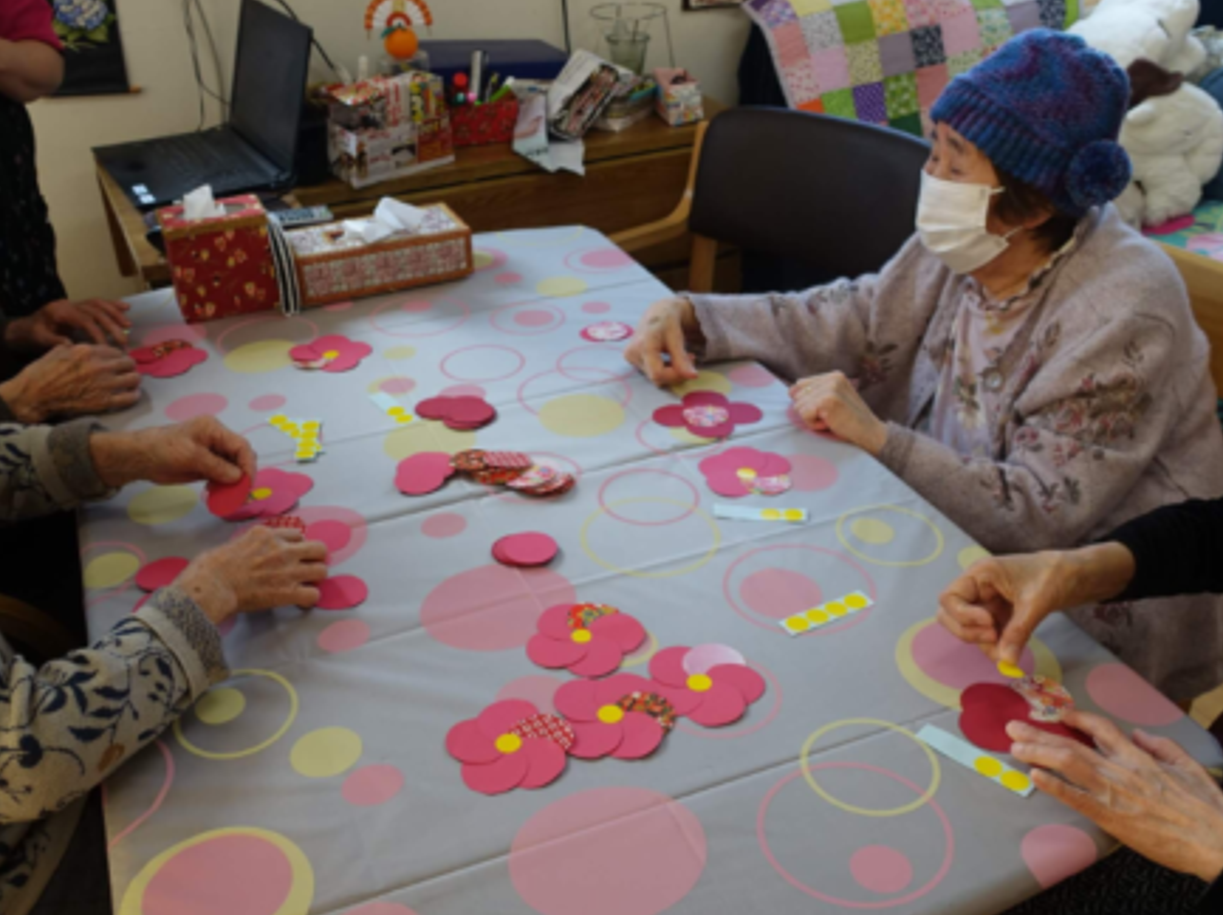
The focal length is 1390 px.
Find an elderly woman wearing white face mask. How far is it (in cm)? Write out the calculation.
Pixel: (1009, 343)
Opposite edges: (936, 105), (1207, 687)
Apparent size = sqrt((1207 - 936)^2 + (687 - 105)^2) = 642 px
Physical size ≈ 74.2 cm
Depth = focal length * physical size / apparent size = 1390 * 74.2 / 642 = 160.7 cm
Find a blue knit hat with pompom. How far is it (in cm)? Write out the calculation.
Pixel: (1046, 117)
Opposite edges: (975, 66), (1131, 176)
Apparent size = sqrt((1131 - 975)^2 + (176 - 66)^2) = 191 px
Physical size ≈ 21.3 cm
Depth = focal length * physical size / apparent size = 1390 * 21.3 / 191 = 155.0 cm
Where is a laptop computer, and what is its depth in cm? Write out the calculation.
Pixel: (244, 128)
Opposite edges: (142, 210), (309, 43)
Apparent size = sqrt((309 - 142)^2 + (210 - 43)^2) = 236 px
Physical size ≈ 44.7 cm
Depth = focal length * physical size / apparent size = 1390 * 44.7 / 236 = 263.3 cm
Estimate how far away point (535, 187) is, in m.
2.82
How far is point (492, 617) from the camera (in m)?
1.37
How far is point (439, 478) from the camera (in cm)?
156.0
